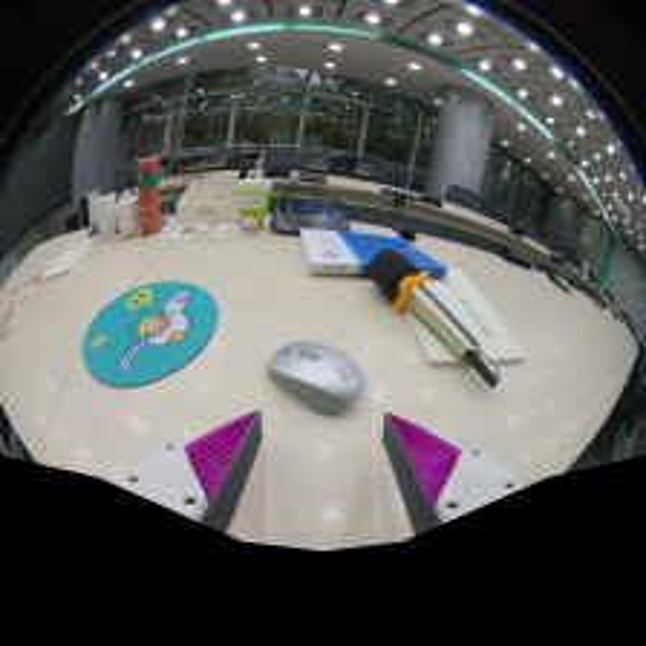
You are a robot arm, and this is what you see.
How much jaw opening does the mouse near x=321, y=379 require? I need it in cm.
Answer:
5.9 cm
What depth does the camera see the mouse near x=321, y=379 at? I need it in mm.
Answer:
Close to 224 mm.
